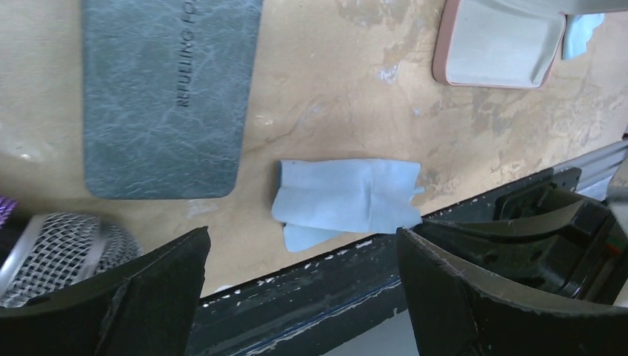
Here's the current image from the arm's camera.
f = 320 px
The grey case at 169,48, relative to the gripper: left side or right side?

left

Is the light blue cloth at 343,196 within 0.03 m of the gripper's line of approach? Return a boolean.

false

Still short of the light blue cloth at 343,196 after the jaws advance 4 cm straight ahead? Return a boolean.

true

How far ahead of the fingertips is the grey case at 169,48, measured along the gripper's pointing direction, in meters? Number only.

0.044

